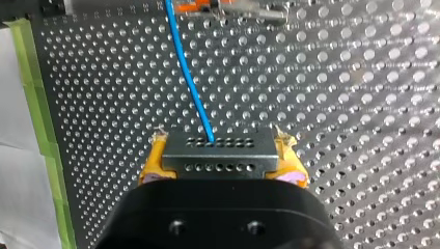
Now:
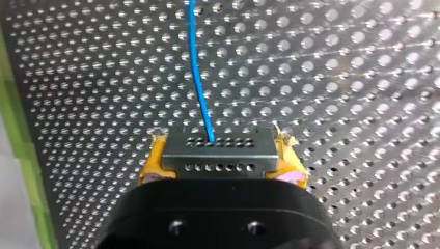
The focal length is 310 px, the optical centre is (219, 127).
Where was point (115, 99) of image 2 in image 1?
[131, 96]
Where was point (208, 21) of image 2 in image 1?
[215, 33]
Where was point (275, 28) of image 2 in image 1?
[273, 43]
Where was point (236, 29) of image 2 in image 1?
[239, 42]
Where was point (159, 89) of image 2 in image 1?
[170, 90]
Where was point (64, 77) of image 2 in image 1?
[87, 74]
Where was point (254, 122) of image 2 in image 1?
[253, 125]
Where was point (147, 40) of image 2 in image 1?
[161, 47]
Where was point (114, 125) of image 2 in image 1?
[129, 119]
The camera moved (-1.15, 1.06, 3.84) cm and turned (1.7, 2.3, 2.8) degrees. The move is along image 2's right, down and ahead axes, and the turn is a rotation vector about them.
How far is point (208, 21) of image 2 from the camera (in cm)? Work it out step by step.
Match in image 1: (215, 33)
Lens distortion: small
Without the rotation = (215, 33) rotated by (-1.7, -2.3, -2.8) degrees = (198, 43)
Disparity in y = 43 - 21 = 22 px
Pixels from centre = 43 - 127 = -84 px
Depth = (focal length · move down - pixels from centre · move ahead) / disparity = (310 · 1.06 - (-84) · 3.84) / 22 = (328.6 - (-322.56)) / 22 = 651.16 / 22 = 29.6 cm
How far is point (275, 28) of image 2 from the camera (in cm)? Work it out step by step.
Match in image 1: (273, 43)
Lens distortion: small
Without the rotation = (273, 43) rotated by (-1.7, -2.3, -2.8) degrees = (256, 51)
Disparity in y = 51 - 28 = 23 px
Pixels from centre = 51 - 127 = -76 px
Depth = (focal length · move down - pixels from centre · move ahead) / disparity = (310 · 1.06 - (-76) · 3.84) / 23 = (328.6 - (-291.84)) / 23 = 620.44 / 23 = 27.0 cm
